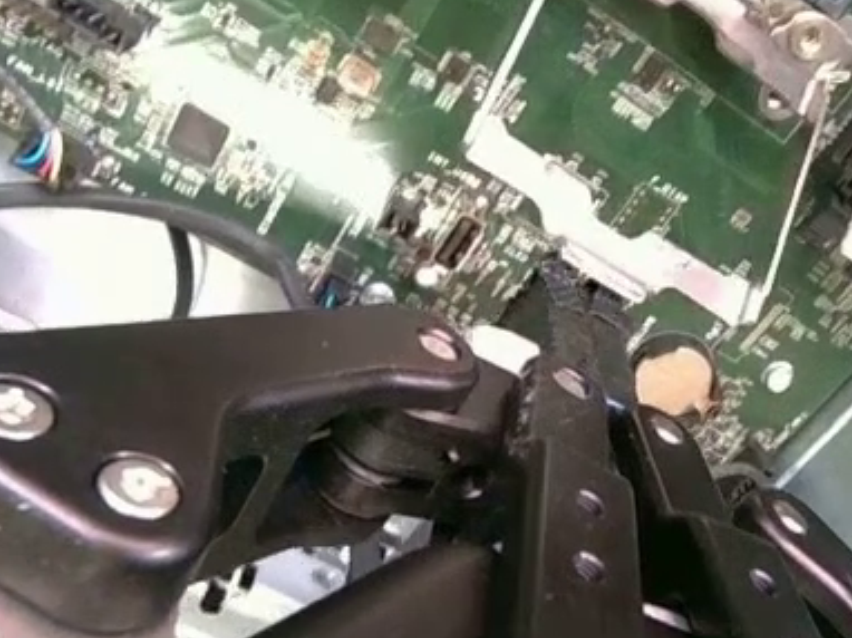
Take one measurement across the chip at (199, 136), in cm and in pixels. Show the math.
True size ≈ 1.1 cm
Edges: (173, 123), (222, 148)
Size in the image = √((222 - 173)² + (148 - 123)²) = 55 px
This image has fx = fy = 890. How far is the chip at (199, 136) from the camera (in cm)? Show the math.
Distance from the camera = focal length · true size / size in the image = 890 · 1.1 / 55 = 17.8 cm
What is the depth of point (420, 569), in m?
0.082
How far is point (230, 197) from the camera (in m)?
0.197
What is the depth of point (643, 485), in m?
0.117
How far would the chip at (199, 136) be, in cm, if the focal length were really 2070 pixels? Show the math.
Distance from the camera = focal length · true size / size in the image = 2070 · 1.1 / 55 = 41.4 cm
